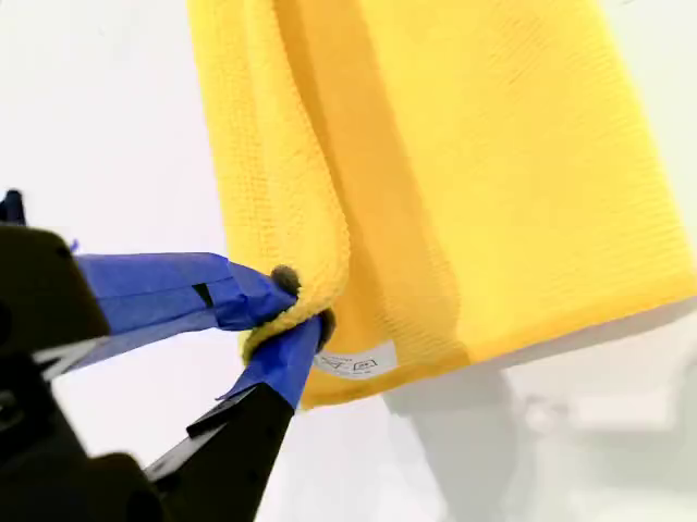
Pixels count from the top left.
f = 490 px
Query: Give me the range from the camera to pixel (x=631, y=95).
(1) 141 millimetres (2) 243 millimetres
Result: 1
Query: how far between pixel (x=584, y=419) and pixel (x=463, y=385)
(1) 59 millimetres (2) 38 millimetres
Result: 2
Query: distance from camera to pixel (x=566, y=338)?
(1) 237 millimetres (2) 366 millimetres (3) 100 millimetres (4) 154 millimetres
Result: 4
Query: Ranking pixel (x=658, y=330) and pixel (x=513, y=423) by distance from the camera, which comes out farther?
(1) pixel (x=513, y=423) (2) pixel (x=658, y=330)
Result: 1
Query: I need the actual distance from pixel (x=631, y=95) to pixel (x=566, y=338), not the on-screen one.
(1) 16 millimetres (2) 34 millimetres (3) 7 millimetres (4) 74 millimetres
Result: 4
